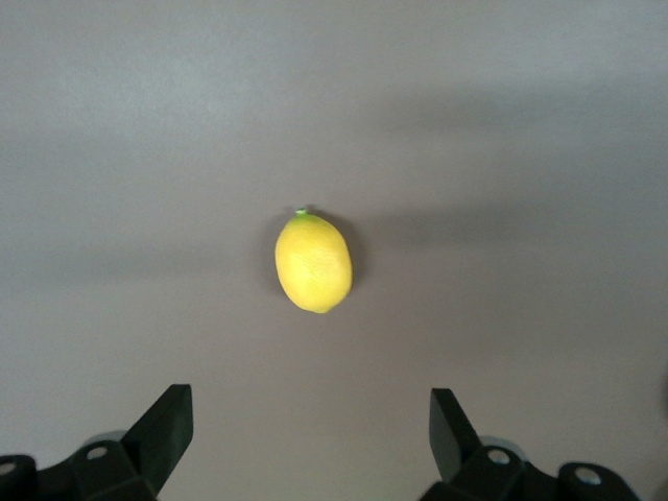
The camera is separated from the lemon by 33.3 centimetres.
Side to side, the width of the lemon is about 7.7 centimetres.
